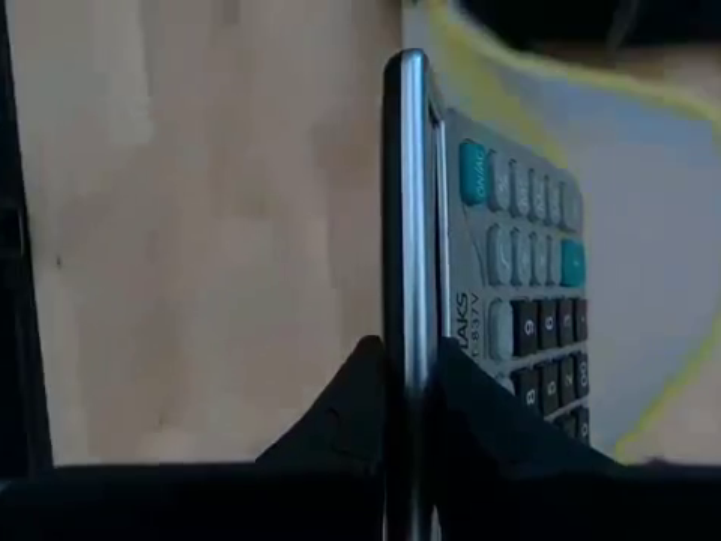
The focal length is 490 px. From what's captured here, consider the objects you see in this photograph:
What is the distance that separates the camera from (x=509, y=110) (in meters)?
0.364

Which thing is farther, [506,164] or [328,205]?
[328,205]

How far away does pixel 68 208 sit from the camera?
396mm

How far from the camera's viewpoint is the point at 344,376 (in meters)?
0.082

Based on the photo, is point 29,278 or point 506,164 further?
point 29,278

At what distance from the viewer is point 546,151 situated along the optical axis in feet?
1.185

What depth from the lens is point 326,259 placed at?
373 mm

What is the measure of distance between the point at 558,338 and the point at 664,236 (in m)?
0.252

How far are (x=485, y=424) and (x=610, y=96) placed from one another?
36.6cm

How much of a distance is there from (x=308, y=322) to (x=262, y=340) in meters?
0.039

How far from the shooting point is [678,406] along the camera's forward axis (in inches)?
13.64

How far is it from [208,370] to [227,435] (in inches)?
2.06

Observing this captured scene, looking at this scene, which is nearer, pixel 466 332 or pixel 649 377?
pixel 466 332

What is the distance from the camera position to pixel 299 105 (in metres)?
0.379

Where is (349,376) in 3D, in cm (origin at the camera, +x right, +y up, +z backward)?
(-0.2, -1.8, -8.2)

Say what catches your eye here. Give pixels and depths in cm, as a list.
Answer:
- calculator [502, 301]: 12.5 cm

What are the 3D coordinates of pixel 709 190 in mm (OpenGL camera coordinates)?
(248, 57, -349)

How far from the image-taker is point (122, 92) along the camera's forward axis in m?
0.394
